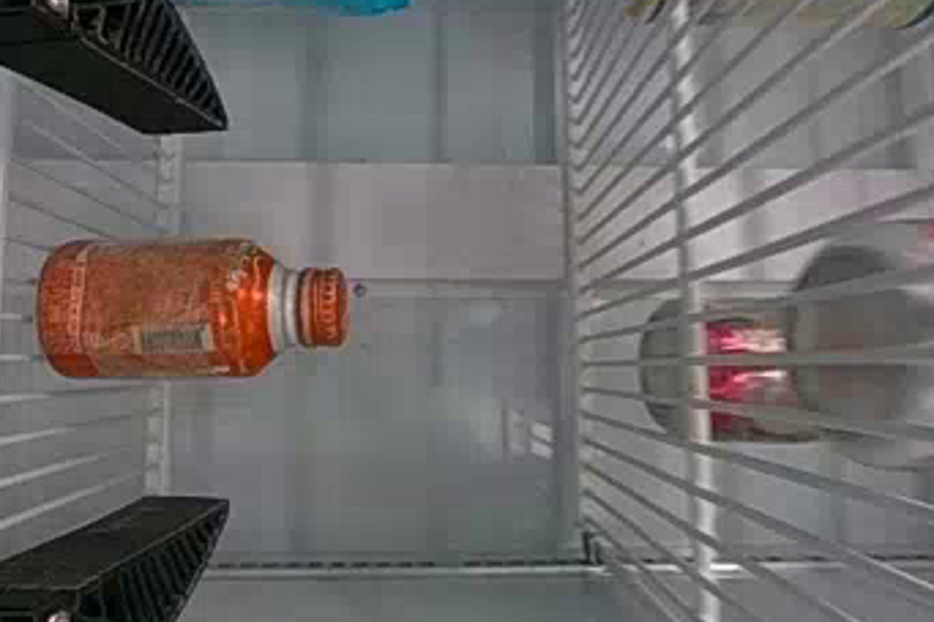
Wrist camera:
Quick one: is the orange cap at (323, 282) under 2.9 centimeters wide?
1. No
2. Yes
2. Yes
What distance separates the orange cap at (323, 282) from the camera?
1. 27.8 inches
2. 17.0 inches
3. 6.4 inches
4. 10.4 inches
4. 10.4 inches
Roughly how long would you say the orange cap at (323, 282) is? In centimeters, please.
3.3 centimeters.
